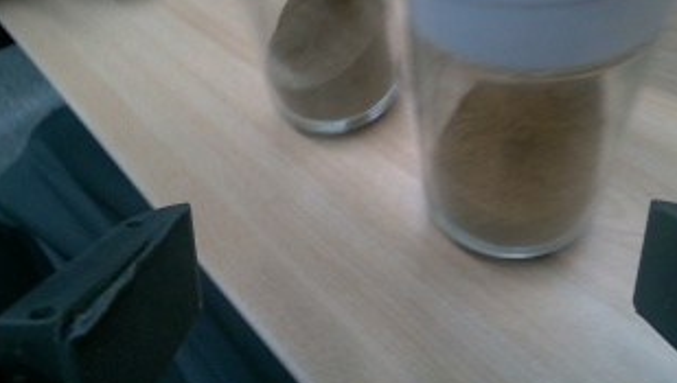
pixel (222, 101) camera depth (cm) = 27.2
depth separation pixel (325, 93) to pixel (58, 40) (cm) = 13.6
range to pixel (533, 246) (cm) = 16.7
pixel (412, 342) depth estimate (cm) = 16.2
distance camera to pixel (636, 357) (cm) = 14.2
distance camera to pixel (257, 101) (cm) = 26.7
